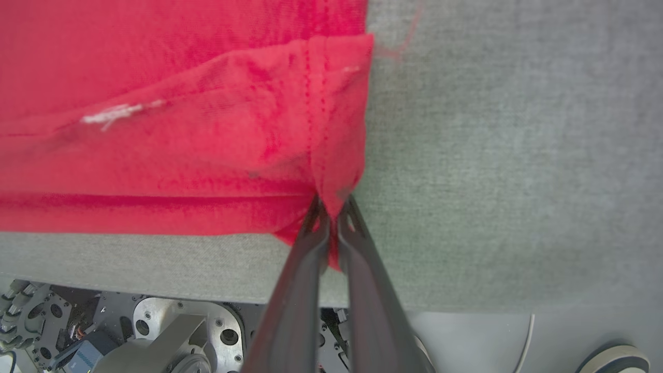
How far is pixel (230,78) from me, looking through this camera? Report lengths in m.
About 0.085 m
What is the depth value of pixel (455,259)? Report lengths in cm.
About 10.4 cm
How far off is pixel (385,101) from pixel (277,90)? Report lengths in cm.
About 3.7 cm
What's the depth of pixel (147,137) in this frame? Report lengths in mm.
About 94 mm
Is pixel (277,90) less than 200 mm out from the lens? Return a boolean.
True
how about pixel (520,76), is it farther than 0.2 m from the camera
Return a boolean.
False
